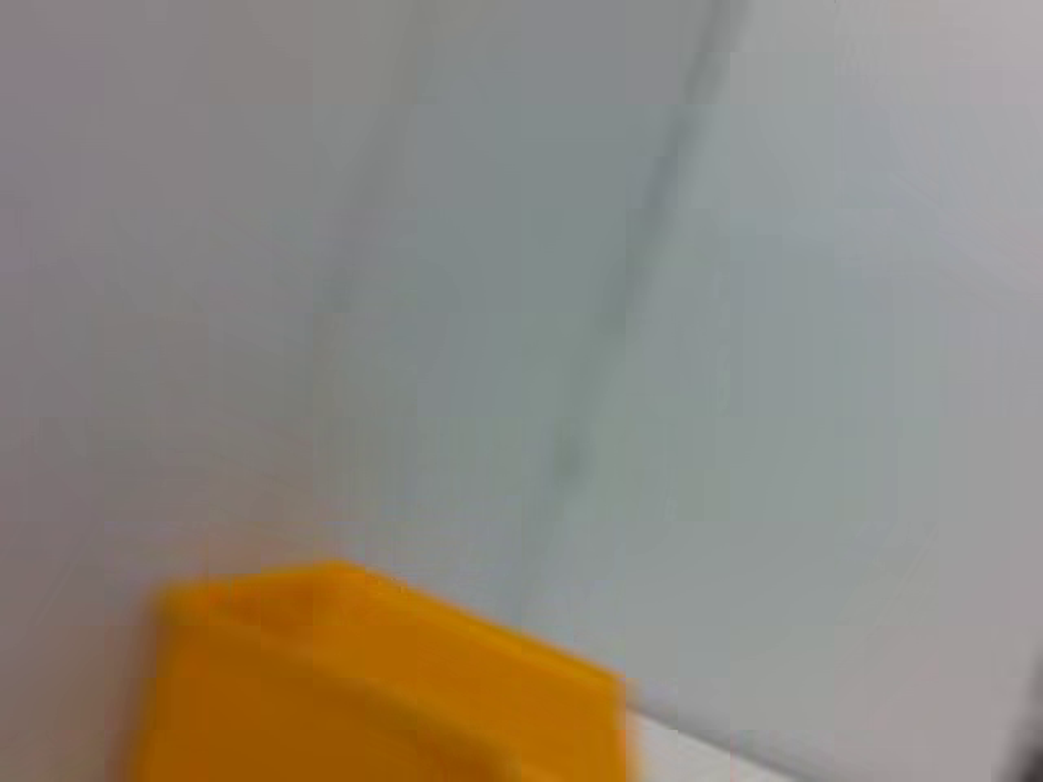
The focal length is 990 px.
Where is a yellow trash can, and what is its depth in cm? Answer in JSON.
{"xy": [323, 672], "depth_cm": 41.8}
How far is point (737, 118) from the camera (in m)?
0.842
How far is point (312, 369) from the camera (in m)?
0.468
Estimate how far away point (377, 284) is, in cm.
49.1
